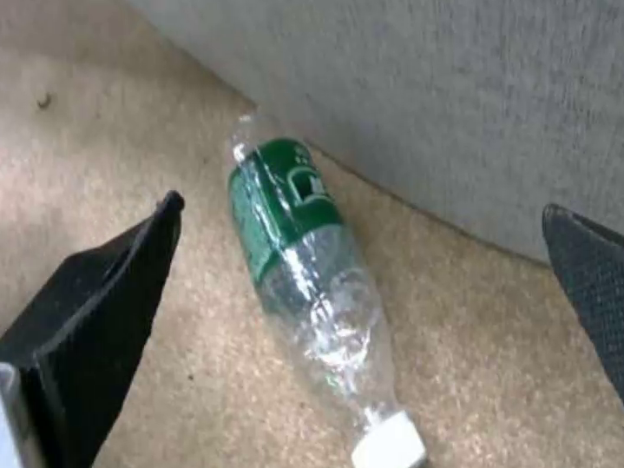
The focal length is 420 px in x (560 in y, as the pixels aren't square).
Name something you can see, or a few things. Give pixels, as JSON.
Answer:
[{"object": "clear crushed bottle", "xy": [306, 279]}]

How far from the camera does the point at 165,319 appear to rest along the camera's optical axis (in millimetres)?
299

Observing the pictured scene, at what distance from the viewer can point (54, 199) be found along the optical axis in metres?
0.366

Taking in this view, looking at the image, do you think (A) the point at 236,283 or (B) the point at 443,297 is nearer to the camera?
(B) the point at 443,297

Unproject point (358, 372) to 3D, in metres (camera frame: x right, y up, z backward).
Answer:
(0.022, -0.050, -0.201)

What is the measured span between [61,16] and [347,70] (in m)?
0.419

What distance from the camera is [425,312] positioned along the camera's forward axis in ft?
0.816

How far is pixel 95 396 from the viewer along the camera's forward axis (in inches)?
3.32

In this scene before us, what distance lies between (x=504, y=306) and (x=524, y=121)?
111mm

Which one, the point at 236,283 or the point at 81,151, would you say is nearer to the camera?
the point at 236,283

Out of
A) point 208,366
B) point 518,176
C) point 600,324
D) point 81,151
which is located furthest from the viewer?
point 81,151

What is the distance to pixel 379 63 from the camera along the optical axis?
6.92 inches

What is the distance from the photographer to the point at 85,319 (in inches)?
3.20

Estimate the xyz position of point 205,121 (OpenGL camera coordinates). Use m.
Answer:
(-0.089, 0.071, -0.359)

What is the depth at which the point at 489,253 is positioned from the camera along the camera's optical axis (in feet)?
0.820

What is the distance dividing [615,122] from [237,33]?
0.590ft

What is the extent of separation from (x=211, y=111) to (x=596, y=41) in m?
0.299

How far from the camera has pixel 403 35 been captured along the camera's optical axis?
0.504 feet
